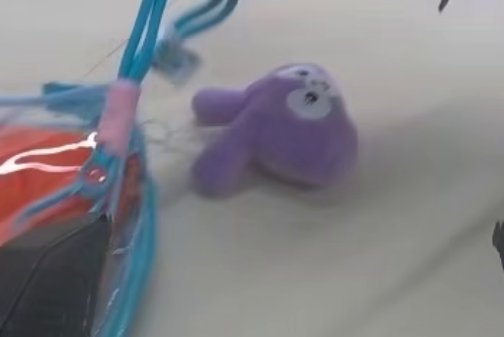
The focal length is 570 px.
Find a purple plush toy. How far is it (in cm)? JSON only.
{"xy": [289, 128], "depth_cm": 31.5}
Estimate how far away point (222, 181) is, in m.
0.319
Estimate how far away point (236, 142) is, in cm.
32.7
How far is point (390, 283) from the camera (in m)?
0.279
